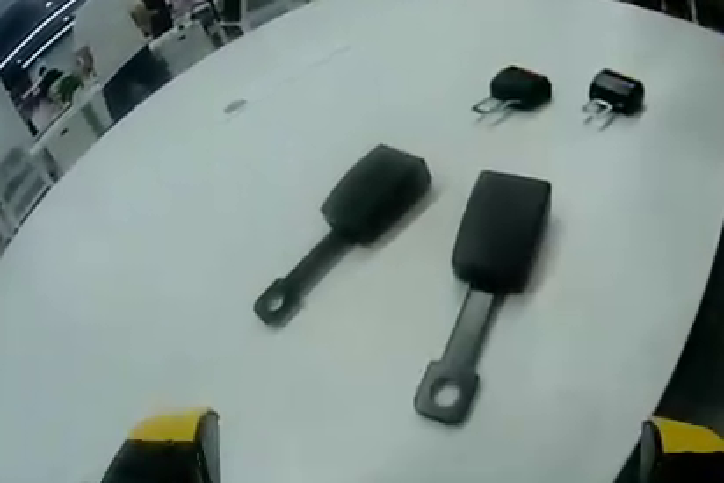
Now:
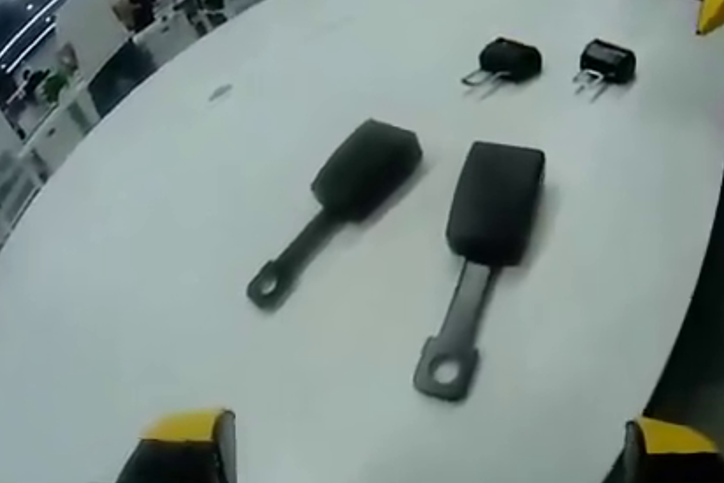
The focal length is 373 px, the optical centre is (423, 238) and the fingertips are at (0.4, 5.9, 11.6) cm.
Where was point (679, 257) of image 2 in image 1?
[680, 288]
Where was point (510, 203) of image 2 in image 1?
[515, 233]
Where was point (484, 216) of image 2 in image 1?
[489, 246]
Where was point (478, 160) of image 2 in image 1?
[485, 190]
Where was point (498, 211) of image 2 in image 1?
[503, 241]
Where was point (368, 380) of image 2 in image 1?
[369, 400]
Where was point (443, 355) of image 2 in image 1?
[445, 379]
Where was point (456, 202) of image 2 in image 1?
[462, 231]
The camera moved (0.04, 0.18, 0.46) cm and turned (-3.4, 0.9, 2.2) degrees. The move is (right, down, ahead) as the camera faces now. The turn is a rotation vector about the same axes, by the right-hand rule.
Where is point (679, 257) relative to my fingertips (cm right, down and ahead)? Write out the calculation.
In image 1: (680, 288)
Lens distortion: too large to triangulate
Depth ≈ 19.4 cm
Right of the camera ≈ 16.0 cm
Down from the camera ≈ 1.2 cm
From the fingertips = (right, down, depth) - fingertips = (16.0, 1.2, 19.4) - (0.4, 5.9, 11.6) = (15.6, -4.7, 7.8) cm
Would the fingertips close on that exact spot? no
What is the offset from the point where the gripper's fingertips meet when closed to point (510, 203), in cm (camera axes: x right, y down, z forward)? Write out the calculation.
In image 1: (515, 233)
Lens distortion: small
With the camera's turn undone = (515, 233) rotated by (3.4, -0.9, -2.2) degrees = (508, 207)
Shift in y = 207 - 203 = 4 px, too small to triangulate
Depth ≈ 20.8 cm
Right of the camera ≈ 5.0 cm
Down from the camera ≈ -2.0 cm
From the fingertips = (right, down, depth) - fingertips = (5.0, -2.0, 20.8) - (0.4, 5.9, 11.6) = (4.6, -7.9, 9.2) cm
Would the fingertips close on that exact spot? no
